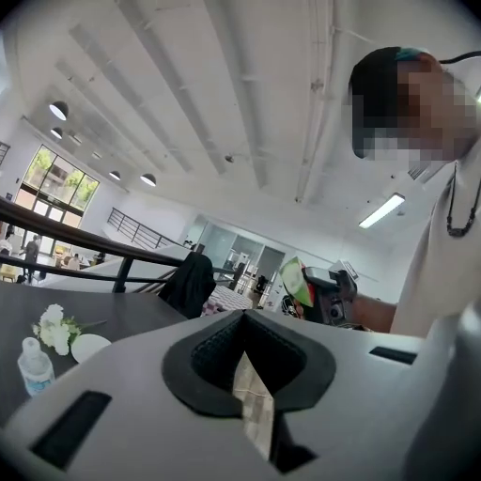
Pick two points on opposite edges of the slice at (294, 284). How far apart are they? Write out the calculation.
True span ≈ 7.6 cm
Endpoints: (288, 261), (300, 303)
Apparent span = √((300 - 288)² + (303 - 261)²) = 44 px
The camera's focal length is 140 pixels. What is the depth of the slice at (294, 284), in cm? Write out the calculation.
Distance = focal length × true span / apparent span = 140 × 7.6 / 44 = 24.2 cm
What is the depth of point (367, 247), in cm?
285.3
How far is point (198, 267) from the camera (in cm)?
110.9
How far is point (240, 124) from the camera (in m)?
2.244
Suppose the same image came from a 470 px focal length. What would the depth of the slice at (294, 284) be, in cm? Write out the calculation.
Distance = focal length × true span / apparent span = 470 × 7.6 / 44 = 81.2 cm
